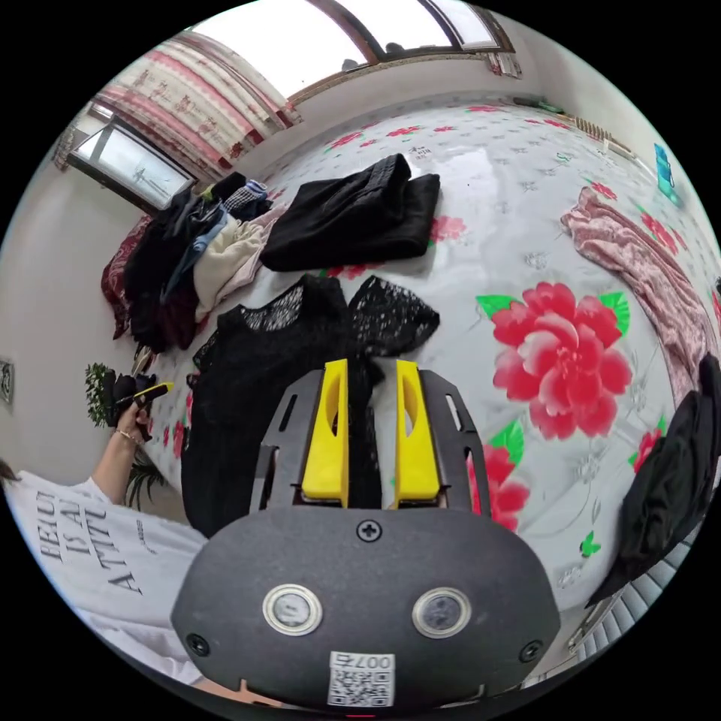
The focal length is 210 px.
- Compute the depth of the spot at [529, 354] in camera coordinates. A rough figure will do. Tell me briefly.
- Close to 8 in.
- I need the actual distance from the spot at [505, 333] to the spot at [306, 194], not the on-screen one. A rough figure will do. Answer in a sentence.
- I get 22 in.
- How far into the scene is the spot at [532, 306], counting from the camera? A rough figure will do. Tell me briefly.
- 9 in.
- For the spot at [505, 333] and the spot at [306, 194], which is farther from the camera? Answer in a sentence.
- The spot at [306, 194] lies farther out.
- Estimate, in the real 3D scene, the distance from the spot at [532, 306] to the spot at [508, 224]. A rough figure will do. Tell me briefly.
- About 7 in.
